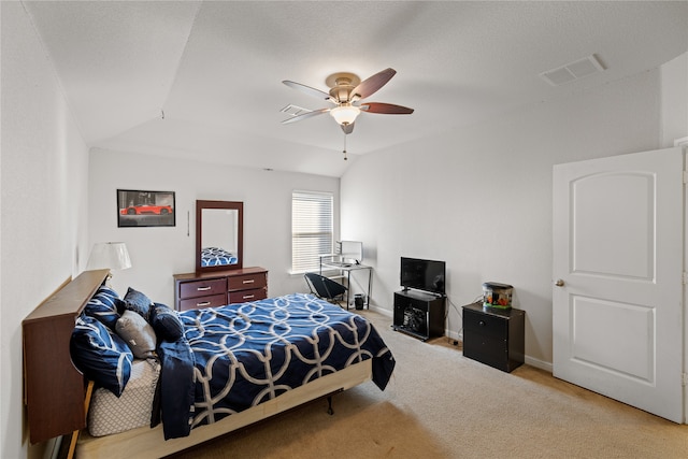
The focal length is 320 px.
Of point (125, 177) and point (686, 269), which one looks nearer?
point (686, 269)

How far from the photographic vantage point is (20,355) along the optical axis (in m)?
1.41

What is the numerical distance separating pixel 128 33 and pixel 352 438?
2.83 meters

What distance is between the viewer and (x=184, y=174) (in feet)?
14.8

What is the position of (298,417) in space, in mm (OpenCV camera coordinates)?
(-356, 1466, 2465)

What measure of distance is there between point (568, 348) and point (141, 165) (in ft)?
17.4

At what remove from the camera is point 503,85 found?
2.81m

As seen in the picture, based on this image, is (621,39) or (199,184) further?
(199,184)

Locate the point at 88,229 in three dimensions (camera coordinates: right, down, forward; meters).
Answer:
(-3.09, 0.00, 3.83)

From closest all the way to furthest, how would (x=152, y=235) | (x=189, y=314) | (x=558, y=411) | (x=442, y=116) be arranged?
(x=558, y=411), (x=189, y=314), (x=442, y=116), (x=152, y=235)

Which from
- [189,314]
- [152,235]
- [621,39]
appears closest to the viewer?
[621,39]

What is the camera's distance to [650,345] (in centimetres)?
250

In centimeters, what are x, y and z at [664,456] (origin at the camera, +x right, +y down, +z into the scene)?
(206, 145, 203)

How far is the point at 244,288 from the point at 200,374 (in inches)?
111

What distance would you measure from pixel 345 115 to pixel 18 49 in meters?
1.80

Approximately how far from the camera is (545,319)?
3.23m

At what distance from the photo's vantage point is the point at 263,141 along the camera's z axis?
4574 mm

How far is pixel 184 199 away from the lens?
4.54m

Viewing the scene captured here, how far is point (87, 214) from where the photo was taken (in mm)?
3777

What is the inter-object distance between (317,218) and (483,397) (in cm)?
402

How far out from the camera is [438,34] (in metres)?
2.05

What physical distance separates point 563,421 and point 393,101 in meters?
3.05

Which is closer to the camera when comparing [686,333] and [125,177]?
[686,333]
